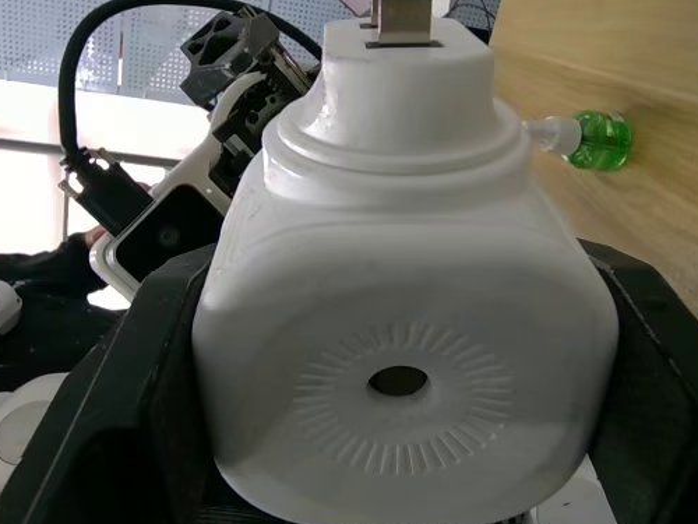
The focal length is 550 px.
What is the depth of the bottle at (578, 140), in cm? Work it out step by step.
Physical size ≈ 4.4 cm
Opposite edges: (578, 112), (578, 166)
Apparent size = 166 − 112 = 54 px
Depth = focal length × physical size / apparent size = 550 × 4.4 / 54 = 44.8 cm
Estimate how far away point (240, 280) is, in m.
0.07
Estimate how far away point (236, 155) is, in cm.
20.5
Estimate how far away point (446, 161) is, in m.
0.07
